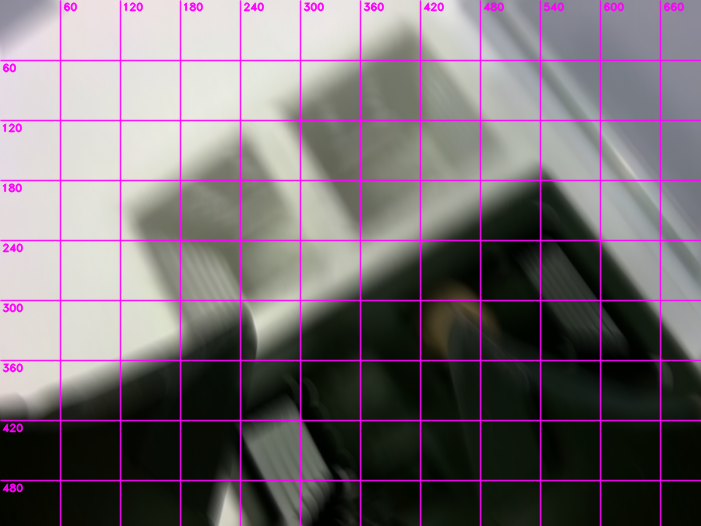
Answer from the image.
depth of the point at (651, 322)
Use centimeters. I'd say 16.2 cm.
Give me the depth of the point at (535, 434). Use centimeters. I'd estimate 7.5 cm.
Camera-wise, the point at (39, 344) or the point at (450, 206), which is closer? The point at (450, 206) is in front.
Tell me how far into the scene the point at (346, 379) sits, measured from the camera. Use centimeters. The depth is 27.9 cm.
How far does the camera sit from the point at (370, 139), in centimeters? Looks like 27.7 cm.
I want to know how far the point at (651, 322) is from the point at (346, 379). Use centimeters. That's roughly 17.3 cm.
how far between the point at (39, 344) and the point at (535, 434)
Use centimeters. My estimate is 41.0 cm.
